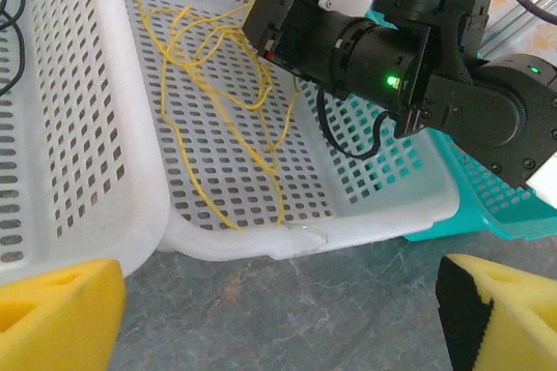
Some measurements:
### Before grasping the teal basket @ (471, 193), should you move the gripper right? (Y/N)
Y

### What's the remaining forward stroke to the teal basket @ (471, 193)? Reply in plain English.
8.1 in in the pointing direction.

